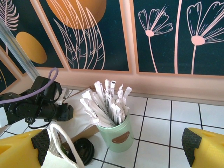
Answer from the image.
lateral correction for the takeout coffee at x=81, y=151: 107 mm to the left
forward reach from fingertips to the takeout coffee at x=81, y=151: 252 mm
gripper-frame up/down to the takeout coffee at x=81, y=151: 339 mm down
